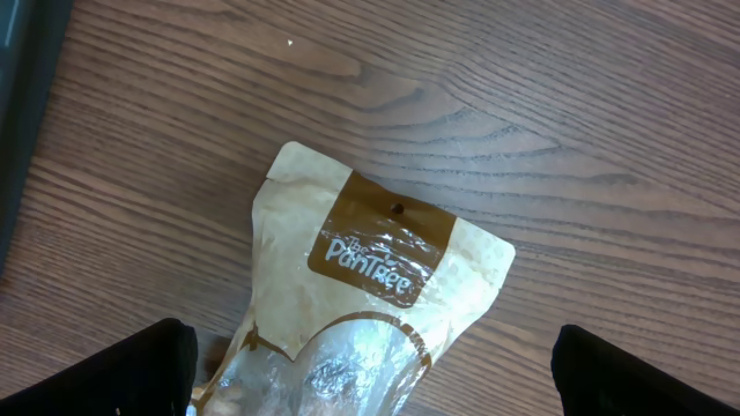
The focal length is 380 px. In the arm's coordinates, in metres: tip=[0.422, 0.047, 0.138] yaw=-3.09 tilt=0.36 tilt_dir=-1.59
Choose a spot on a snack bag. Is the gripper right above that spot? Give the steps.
Snack bag: at (370, 289)
Spot straight below the gripper: (364, 247)
Gap right in the image ≈ 0.004 m
Gap up in the image ≈ -0.025 m
Image right, in the arm's axes = (cos(yaw), sin(yaw)) = (cos(-3.09), sin(-3.09)) = (-0.999, -0.052)
Image up, in the arm's axes = (-sin(yaw), cos(yaw)) = (0.052, -0.999)
Move = gap right × image right + gap up × image up = 0.004 × (-0.999, -0.052) + (-0.025) × (0.052, -0.999) = (-0.005, 0.025) m
Goal = tip + move = (0.422, 0.047) + (-0.005, 0.025) = (0.417, 0.072) m
Length of the move = √((-0.005)² + 0.025²) = 0.025 m
Lined up (within 0.02 m)? 0.025 ≥ 0.02, so no
